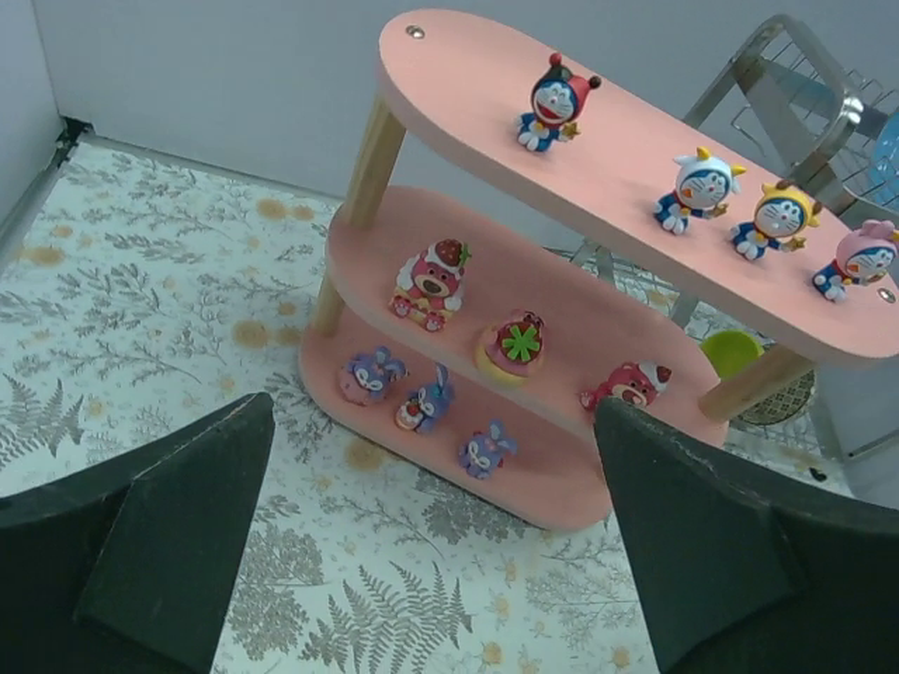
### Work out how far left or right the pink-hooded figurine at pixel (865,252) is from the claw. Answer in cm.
Just about 24.8cm right.

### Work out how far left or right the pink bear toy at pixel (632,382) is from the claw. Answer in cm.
Just about 14.5cm right.

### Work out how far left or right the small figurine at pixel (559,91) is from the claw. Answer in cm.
Just about 6.5cm right.

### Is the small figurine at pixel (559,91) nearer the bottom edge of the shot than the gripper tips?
Nope.

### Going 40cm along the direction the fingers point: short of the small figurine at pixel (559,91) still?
nope

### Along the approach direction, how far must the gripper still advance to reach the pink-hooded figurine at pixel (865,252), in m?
0.162m more.

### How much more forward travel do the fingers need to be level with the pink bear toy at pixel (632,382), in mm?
157mm ahead.

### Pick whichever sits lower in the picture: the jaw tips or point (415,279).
In the picture, the jaw tips appear lower than point (415,279).

